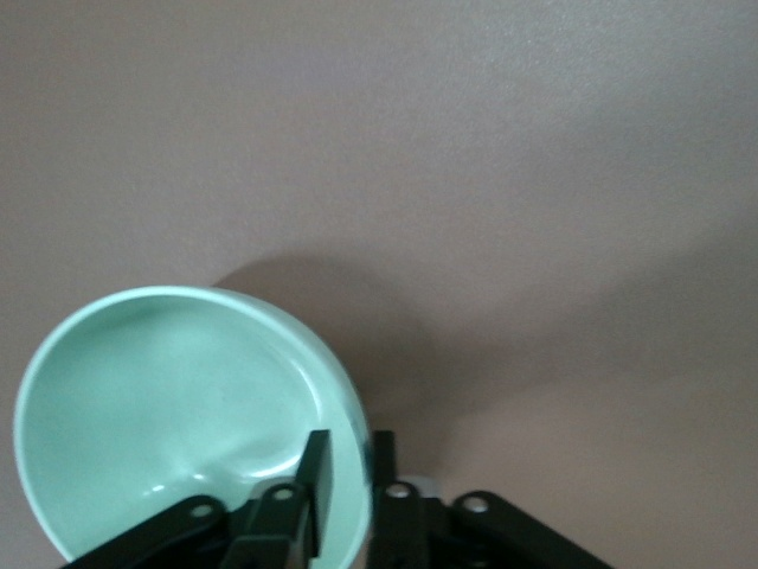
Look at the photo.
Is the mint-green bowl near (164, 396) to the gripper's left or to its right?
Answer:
Left, that's it.
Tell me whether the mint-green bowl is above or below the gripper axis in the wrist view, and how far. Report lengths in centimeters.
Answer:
Moving 0.8 centimetres up aligns it.
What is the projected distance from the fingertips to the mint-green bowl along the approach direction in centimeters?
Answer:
Something like 3.5 centimetres.
